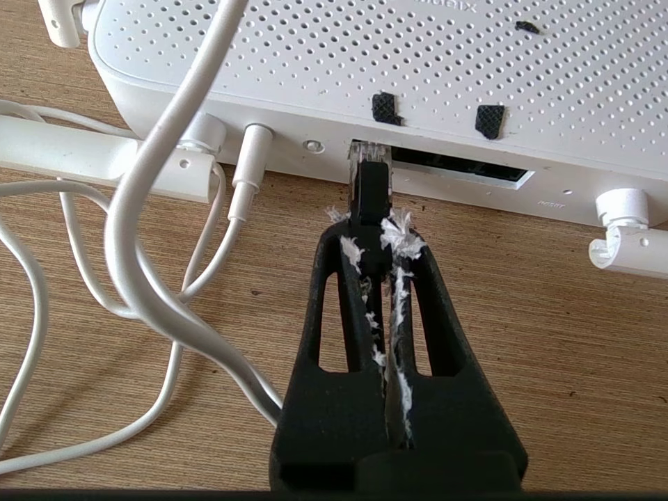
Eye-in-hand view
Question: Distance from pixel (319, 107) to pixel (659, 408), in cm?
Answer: 14.4 centimetres.

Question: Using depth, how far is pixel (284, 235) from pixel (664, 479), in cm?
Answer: 14.1 centimetres.

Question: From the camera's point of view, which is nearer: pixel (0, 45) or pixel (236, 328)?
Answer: Pixel (236, 328).

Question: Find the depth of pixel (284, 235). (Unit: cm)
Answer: 15.5 centimetres.

